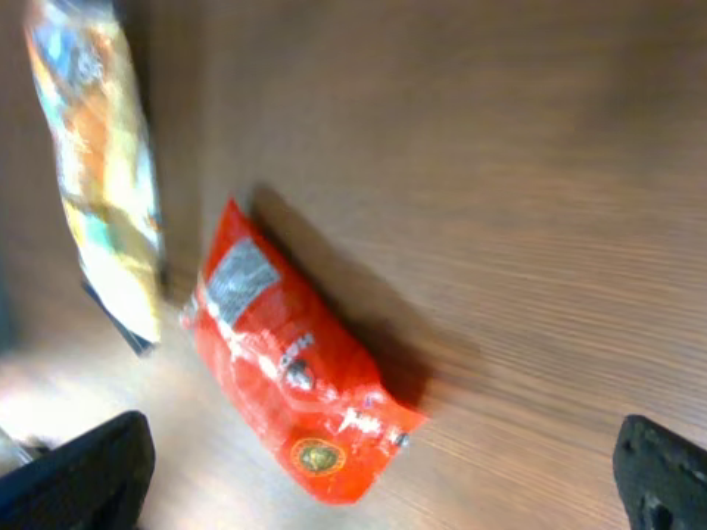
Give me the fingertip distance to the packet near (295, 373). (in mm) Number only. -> 153
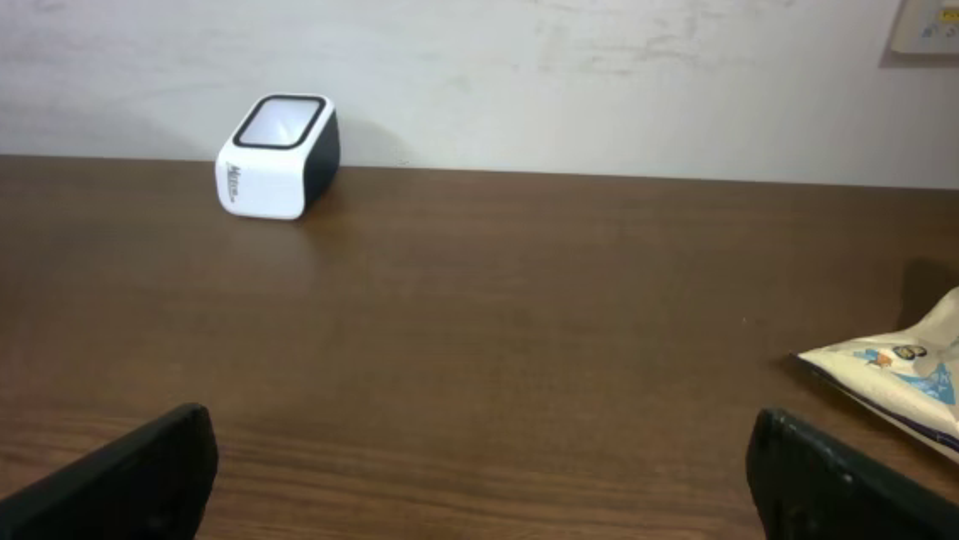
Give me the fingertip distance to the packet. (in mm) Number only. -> 330
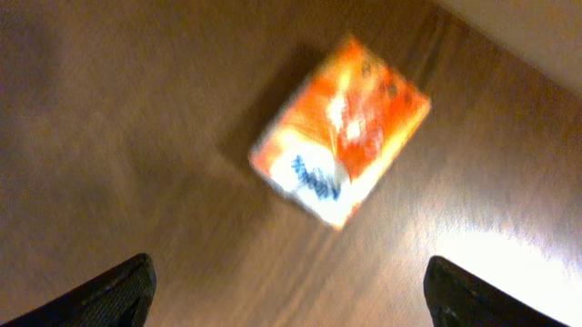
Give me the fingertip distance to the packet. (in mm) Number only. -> 66
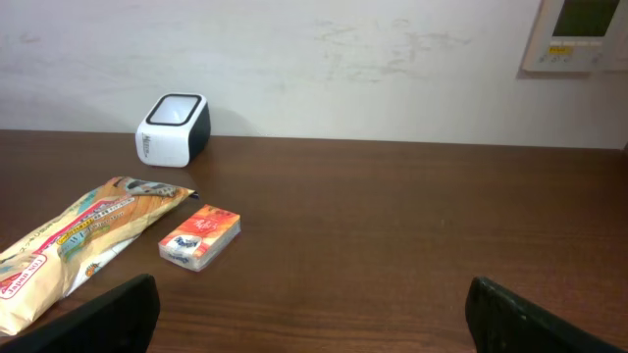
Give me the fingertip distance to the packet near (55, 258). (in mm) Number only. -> 297
